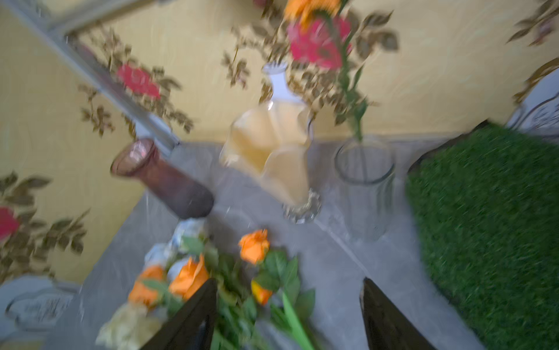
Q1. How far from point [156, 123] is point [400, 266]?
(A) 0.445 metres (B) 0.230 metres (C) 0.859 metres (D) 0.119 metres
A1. (C)

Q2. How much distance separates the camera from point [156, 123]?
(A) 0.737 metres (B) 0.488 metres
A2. (A)

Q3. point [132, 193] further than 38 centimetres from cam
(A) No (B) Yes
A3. (B)

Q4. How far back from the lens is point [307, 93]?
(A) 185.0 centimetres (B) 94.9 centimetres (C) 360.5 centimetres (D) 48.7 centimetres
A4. (D)

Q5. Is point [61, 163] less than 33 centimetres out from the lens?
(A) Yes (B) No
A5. (B)

